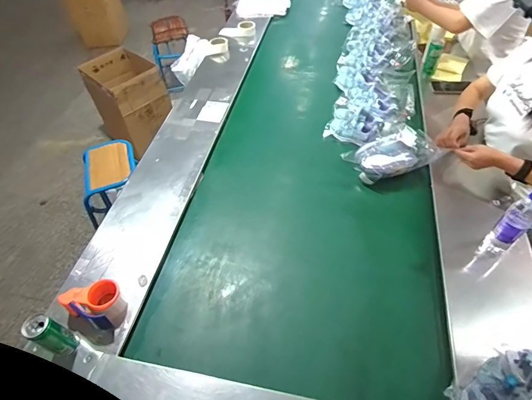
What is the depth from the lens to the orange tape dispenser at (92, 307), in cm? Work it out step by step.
Edge pixels: (58, 303), (127, 303)
Physical span parallel to the image plane ≈ 17.8 cm
Span in pixels = 127 - 58 = 69 px
Focal length ≈ 350 px
Distance = focal length × physical span / span in pixels = 350 × 17.8 / 69 = 90.3 cm
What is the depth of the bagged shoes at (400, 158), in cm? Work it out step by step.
Edge pixels: (341, 155), (447, 150)
Physical span parallel to the image plane ≈ 37.8 cm
Span in pixels = √((447 - 341)² + (155 - 150)²) = 106 px
Distance = focal length × physical span / span in pixels = 350 × 37.8 / 106 = 124.8 cm
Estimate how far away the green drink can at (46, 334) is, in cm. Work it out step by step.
Edge pixels: (25, 321), (76, 348)
Physical span parallel to the image plane ≈ 13.5 cm
Span in pixels = √((76 - 25)² + (348 - 321)²) = 58 px
Distance = focal length × physical span / span in pixels = 350 × 13.5 / 58 = 81.5 cm
